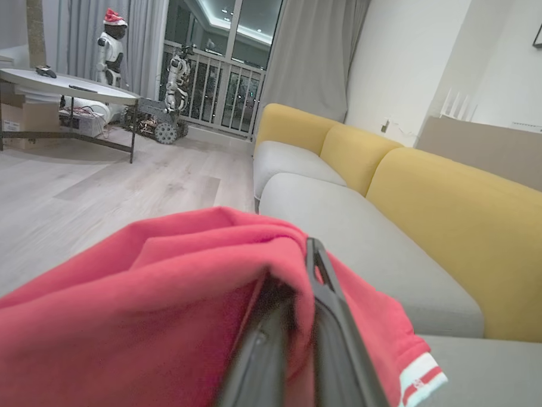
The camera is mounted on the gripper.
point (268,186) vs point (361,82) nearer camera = point (268,186)
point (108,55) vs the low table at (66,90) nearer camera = low table at (66,90)
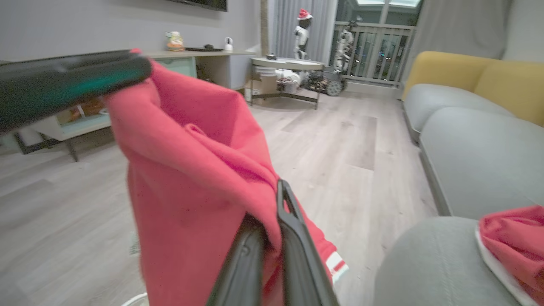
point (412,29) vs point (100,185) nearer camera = point (100,185)
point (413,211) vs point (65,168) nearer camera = point (413,211)
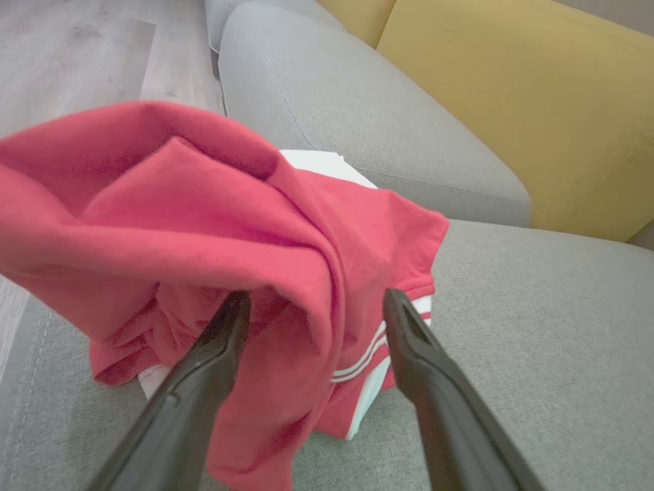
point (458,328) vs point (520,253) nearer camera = point (458,328)
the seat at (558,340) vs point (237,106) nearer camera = seat at (558,340)
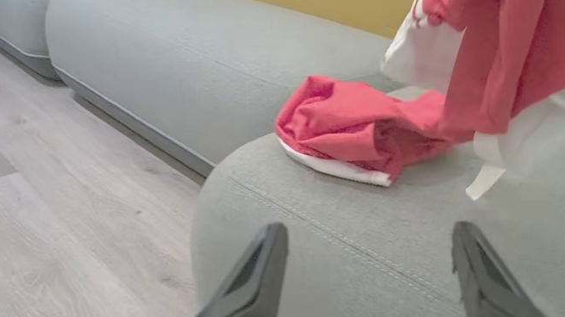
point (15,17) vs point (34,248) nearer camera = point (34,248)
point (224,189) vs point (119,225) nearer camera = point (224,189)
